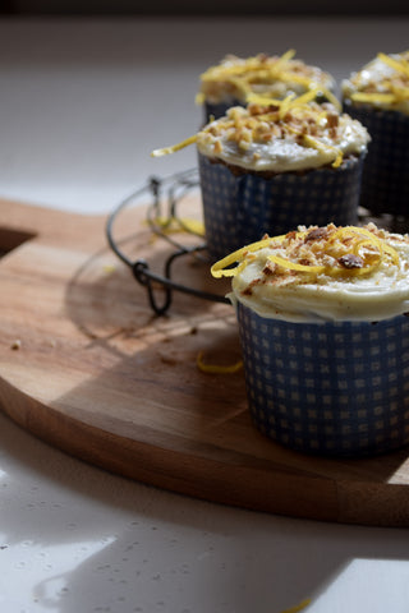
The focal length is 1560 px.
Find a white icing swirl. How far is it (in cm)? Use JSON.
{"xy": [283, 143], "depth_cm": 57.2}
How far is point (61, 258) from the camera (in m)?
0.66
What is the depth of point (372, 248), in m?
0.50
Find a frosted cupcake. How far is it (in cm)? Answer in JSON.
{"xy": [276, 171], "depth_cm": 56.5}
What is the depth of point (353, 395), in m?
0.50
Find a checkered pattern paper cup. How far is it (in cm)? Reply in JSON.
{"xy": [274, 202], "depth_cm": 57.2}
